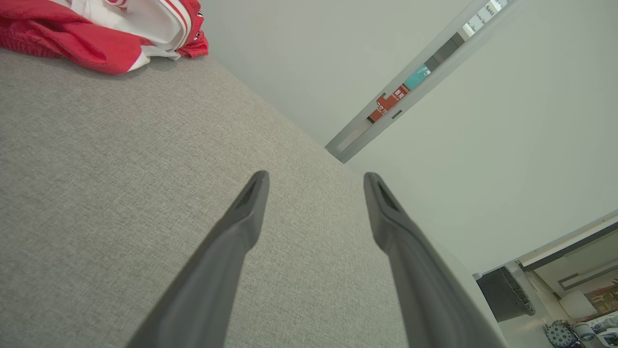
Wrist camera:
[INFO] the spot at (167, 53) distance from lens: 29.5 cm
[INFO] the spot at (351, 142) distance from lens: 80.2 cm
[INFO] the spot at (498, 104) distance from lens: 68.9 cm
